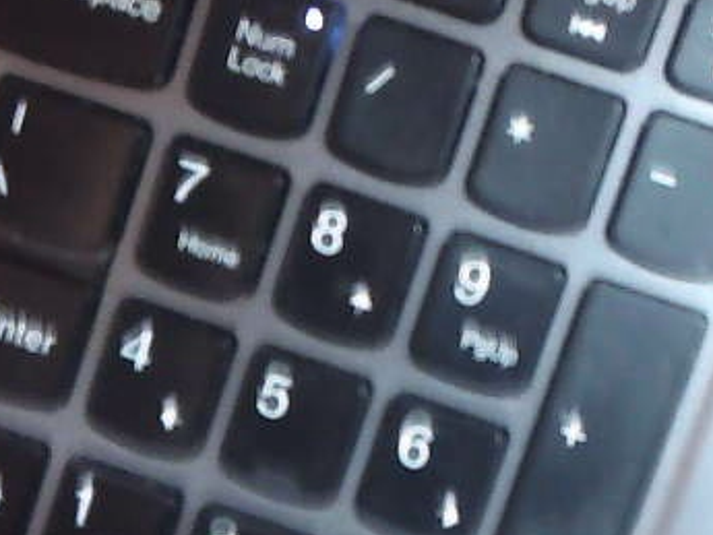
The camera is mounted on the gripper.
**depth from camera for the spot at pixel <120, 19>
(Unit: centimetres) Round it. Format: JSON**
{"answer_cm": 10}

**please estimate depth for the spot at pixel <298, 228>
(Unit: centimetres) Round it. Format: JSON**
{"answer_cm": 10}

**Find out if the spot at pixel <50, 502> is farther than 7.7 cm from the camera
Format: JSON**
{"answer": true}

